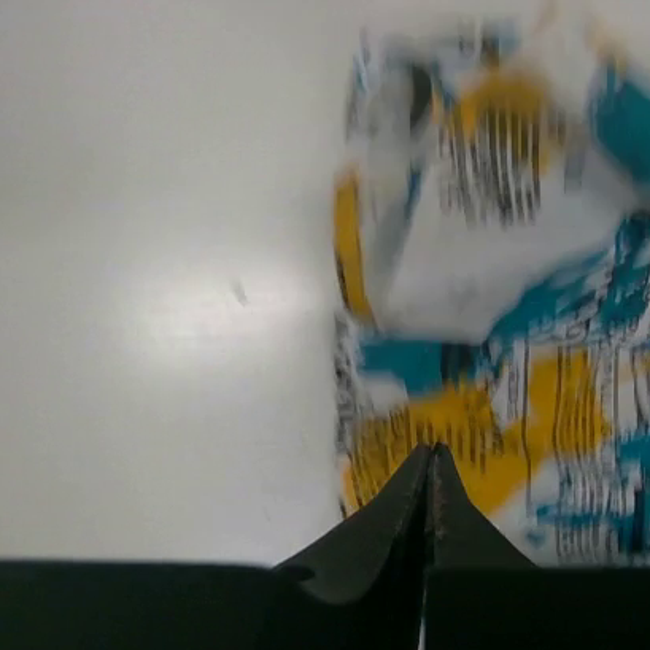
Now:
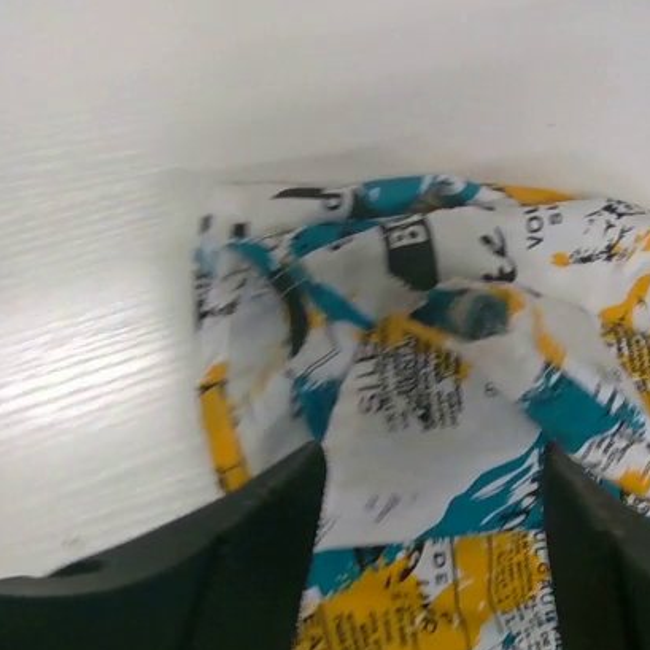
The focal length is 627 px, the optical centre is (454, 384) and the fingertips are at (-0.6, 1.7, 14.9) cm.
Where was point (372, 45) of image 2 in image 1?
out of view
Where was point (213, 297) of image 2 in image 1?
[361, 119]
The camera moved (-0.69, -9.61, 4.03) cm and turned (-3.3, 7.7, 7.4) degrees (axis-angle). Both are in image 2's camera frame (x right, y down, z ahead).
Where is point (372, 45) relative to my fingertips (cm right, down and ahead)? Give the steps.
In image 1: out of view, so can't triangulate
Estimated depth ≈ 24.7 cm
Right of the camera ≈ -3.3 cm
Down from the camera ≈ -13.5 cm
From the fingertips = (right, down, depth) - fingertips = (-3.3, -13.5, 24.7) - (-0.6, 1.7, 14.9) = (-2.7, -15.2, 9.8) cm
Between the fingers? no
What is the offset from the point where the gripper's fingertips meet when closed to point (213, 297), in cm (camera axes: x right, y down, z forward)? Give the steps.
In image 1: (361, 119)
Lens distortion: small
Without the rotation = (361, 119) rotated by (3.3, -7.7, -7.4) degrees = (231, 86)
Shift in y = 86 - 297 = -211 px
Pixels from centre = 86 - 384 = -298 px
Depth = (focal length × move down - pixels from centre × move ahead) / shift = (627 × (-9.61) - (-298) × 4.03) / (-211) = (-6025.47 - (-1200.94)) / (-211) = -4824.53 / (-211) = 22.9 cm
Right of the camera = (x - centre x) × depth / focal length = (213 - 454) × 22.9 / 627 = -8.8 cm
Down from the camera = (y - centre y) × depth / focal length = (297 - 384) × 22.9 / 627 = -3.2 cm
From the fingertips = (right, down, depth) - fingertips = (-8.8, -3.2, 22.9) - (-0.6, 1.7, 14.9) = (-8.2, -4.9, 8.0) cm
Between the fingers? no
